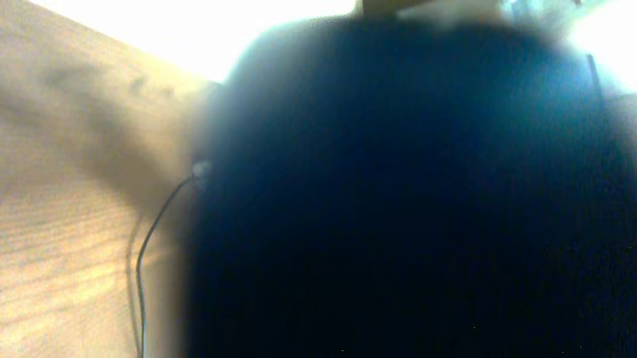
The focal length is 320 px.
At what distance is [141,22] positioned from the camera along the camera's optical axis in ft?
1.59

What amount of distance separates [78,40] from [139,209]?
22.8cm

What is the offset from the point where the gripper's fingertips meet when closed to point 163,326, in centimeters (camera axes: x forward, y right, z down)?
(33.6, -21.1, 16.5)

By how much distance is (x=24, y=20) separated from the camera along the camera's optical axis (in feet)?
1.12

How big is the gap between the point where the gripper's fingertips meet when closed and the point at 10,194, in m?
0.34

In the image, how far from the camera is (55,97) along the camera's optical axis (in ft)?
1.17

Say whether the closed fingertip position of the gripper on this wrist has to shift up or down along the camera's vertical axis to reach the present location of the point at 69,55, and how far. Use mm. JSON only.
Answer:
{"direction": "up", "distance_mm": 185}

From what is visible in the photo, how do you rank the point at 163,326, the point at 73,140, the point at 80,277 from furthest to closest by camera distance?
the point at 163,326, the point at 73,140, the point at 80,277

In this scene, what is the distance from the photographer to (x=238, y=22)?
0.57 m

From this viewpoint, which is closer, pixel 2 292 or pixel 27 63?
pixel 2 292

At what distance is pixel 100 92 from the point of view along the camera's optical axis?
1.383 ft

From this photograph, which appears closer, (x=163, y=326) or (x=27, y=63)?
(x=27, y=63)

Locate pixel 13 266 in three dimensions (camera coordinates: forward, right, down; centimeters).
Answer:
(27.9, -26.8, 7.5)

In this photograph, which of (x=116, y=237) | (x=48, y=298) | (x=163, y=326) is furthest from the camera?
(x=163, y=326)

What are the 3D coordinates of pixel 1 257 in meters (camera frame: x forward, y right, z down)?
(0.272, -0.271, 0.066)

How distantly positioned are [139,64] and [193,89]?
0.16 m

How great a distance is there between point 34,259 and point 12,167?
8.7 centimetres

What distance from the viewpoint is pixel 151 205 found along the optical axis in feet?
1.53

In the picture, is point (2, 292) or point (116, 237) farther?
point (116, 237)

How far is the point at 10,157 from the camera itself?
0.30m

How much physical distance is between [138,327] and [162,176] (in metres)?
0.22

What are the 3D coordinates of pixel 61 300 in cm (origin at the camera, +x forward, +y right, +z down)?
(31.0, -25.2, 11.8)

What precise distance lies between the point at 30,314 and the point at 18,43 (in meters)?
0.27

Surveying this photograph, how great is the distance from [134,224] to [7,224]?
0.487 feet

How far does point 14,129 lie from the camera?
0.31m

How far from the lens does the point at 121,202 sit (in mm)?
414
